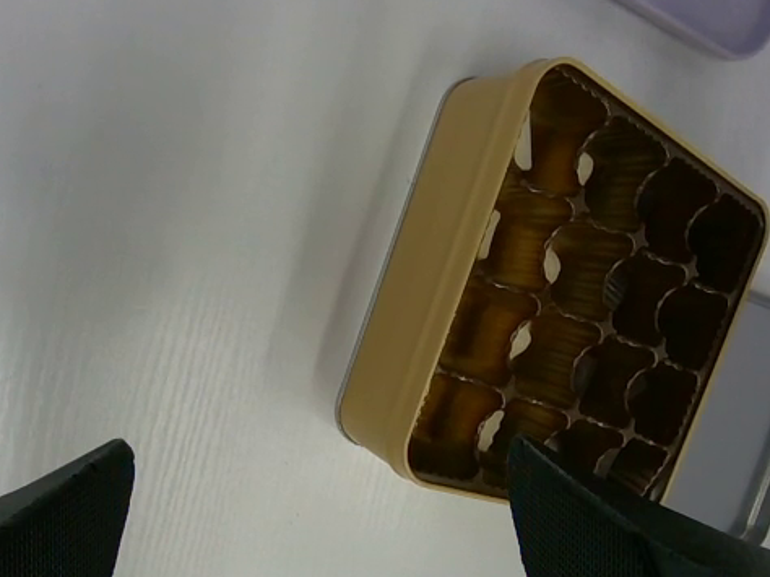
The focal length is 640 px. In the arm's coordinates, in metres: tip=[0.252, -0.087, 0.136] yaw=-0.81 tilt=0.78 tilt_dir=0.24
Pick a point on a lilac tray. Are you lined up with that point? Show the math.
Lilac tray: pixel (722, 12)
Where the gripper would land if lowered vertically: (177, 349)
Gap right in the picture ≈ 0.311 m
Gap up in the picture ≈ 0.165 m
Picture right, in the arm's axes = (cos(yaw), sin(yaw)) = (cos(-0.81), sin(-0.81)) = (0.689, -0.724)
Picture up, in the arm's axes = (-sin(yaw), cos(yaw)) = (0.724, 0.689)
Move = gap right · picture right + gap up · picture up = 0.311 · (0.689, -0.724) + 0.165 · (0.724, 0.689) = (0.334, -0.111) m
Goal = tip + move = (0.252, -0.087) + (0.334, -0.111) = (0.586, -0.198) m
Distance to move = √(0.334² + (-0.111)²) = 0.352 m
Lined up (within 0.02 m)? 0.352 ≥ 0.02, so no
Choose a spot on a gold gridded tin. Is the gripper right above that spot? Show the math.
Gold gridded tin: pixel (569, 272)
Where the gripper would land if lowered vertically: (177, 349)
Gap right in the picture ≈ 0.187 m
Gap up in the picture ≈ 0.027 m
Picture right, in the arm's axes = (cos(yaw), sin(yaw)) = (cos(-0.81), sin(-0.81)) = (0.689, -0.724)
Picture up, in the arm's axes = (-sin(yaw), cos(yaw)) = (0.724, 0.689)
Move = gap right · picture right + gap up · picture up = 0.187 · (0.689, -0.724) + 0.027 · (0.724, 0.689) = (0.148, -0.117) m
Goal = tip + move = (0.252, -0.087) + (0.148, -0.117) = (0.400, -0.204) m
Distance to move = √(0.148² + (-0.117)²) = 0.189 m
Lined up (within 0.02 m)? 0.189 ≥ 0.02, so no
